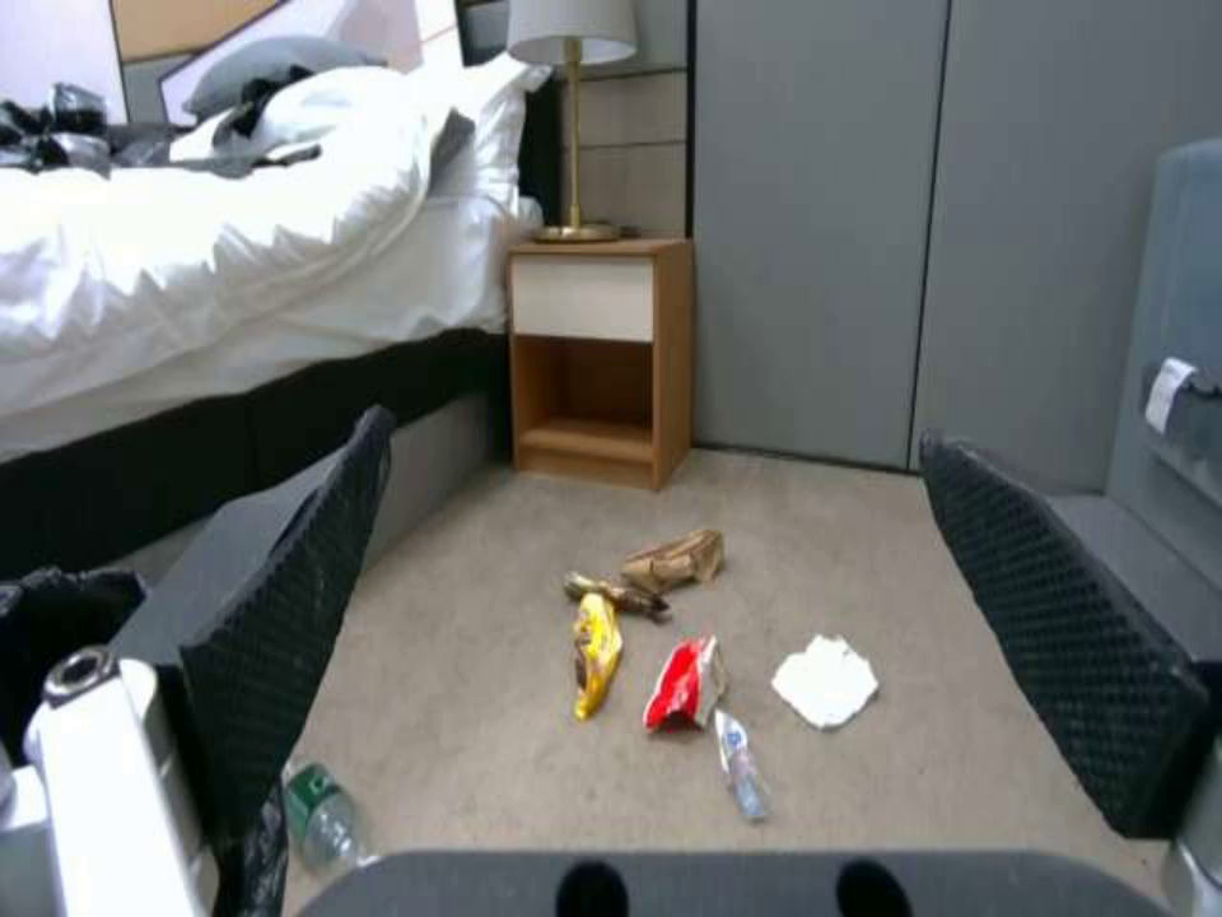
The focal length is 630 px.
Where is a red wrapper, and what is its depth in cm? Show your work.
Location: (689, 685)
Endpoints: (660, 672), (716, 700)
Apparent size = sqrt((716 - 660)**2 + (700 - 672)**2) = 63 px
Actual size ~ 8.2 cm
Depth = focal length * actual size / apparent size = 630 * 8.2 / 63 = 82.0 cm
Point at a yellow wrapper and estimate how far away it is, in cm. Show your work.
Location: (596, 634)
Endpoints: (597, 594), (598, 706)
Apparent size = sqrt((598 - 597)**2 + (706 - 594)**2) = 112 px
Actual size ~ 15.3 cm
Depth = focal length * actual size / apparent size = 630 * 15.3 / 112 = 86.1 cm
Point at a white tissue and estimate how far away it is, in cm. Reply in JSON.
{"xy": [825, 683], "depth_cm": 85.3}
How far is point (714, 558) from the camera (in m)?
1.121
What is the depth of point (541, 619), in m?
1.017
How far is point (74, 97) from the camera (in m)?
1.458
